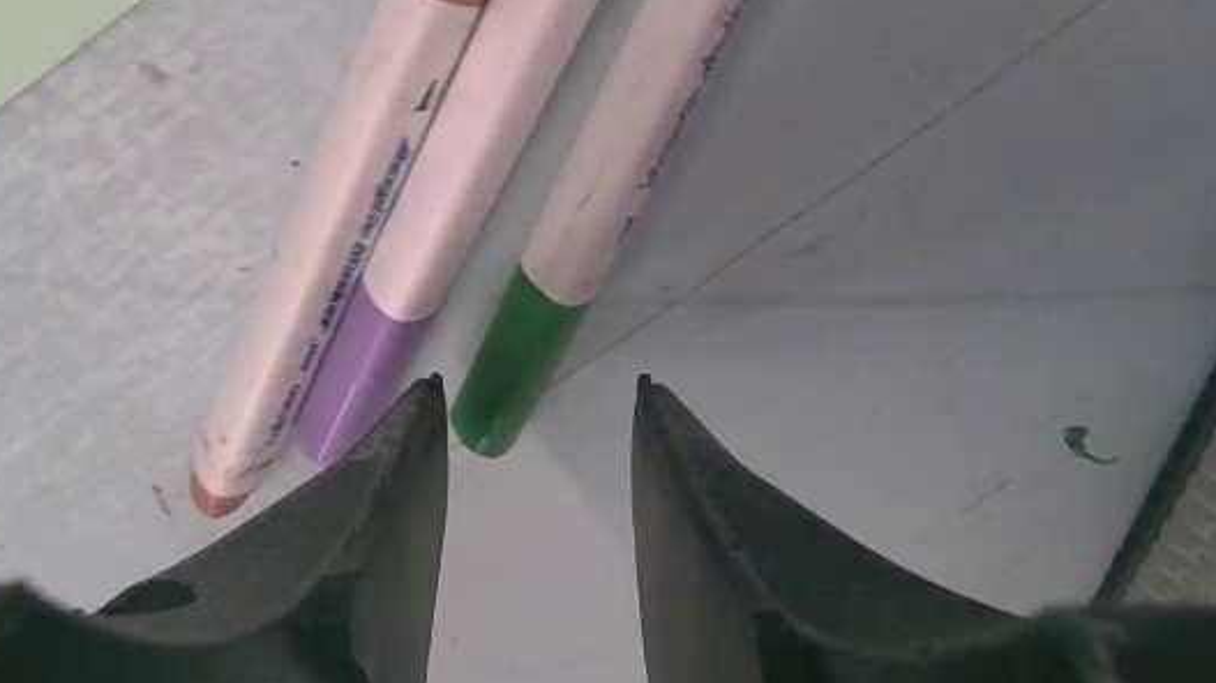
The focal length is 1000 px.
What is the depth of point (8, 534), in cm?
17.6
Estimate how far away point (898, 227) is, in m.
0.152
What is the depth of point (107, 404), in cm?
16.4
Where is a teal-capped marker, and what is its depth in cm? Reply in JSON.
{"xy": [494, 395], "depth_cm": 15.5}
